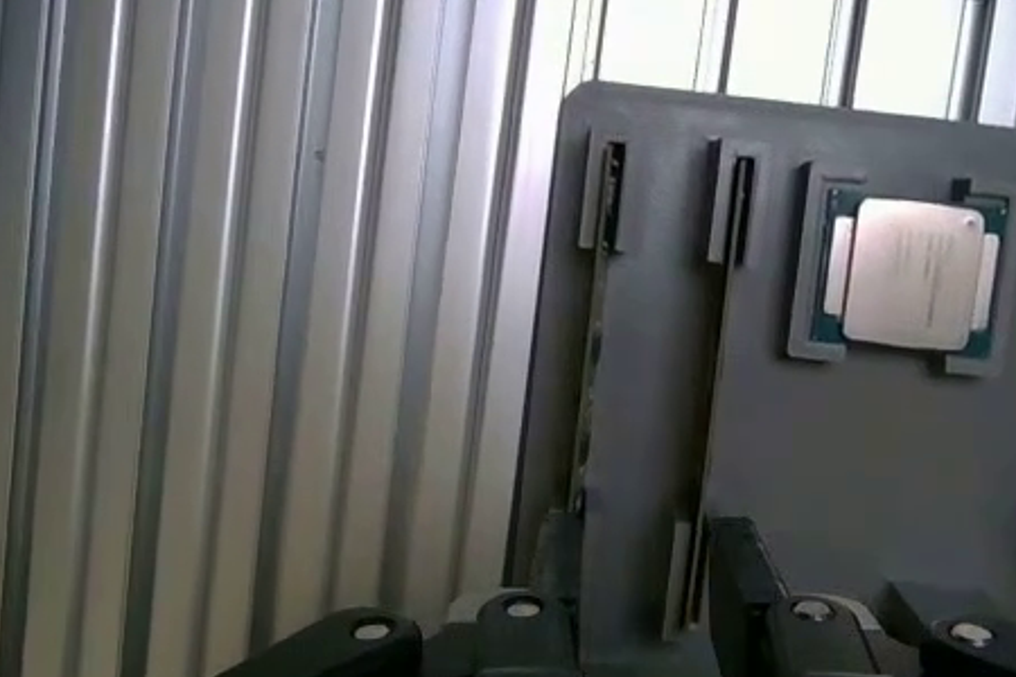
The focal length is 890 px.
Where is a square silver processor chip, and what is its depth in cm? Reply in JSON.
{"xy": [915, 283], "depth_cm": 25.7}
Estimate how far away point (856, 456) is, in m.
0.274
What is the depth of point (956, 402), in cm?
27.3
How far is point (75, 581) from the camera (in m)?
0.283
